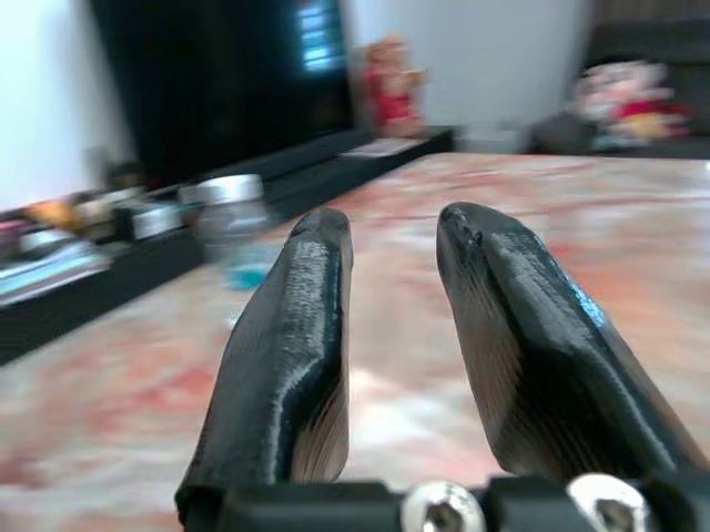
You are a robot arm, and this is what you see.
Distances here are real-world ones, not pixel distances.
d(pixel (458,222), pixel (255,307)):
4.1 centimetres
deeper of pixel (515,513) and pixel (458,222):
Pixel (458,222)
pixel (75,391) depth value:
35.5 centimetres
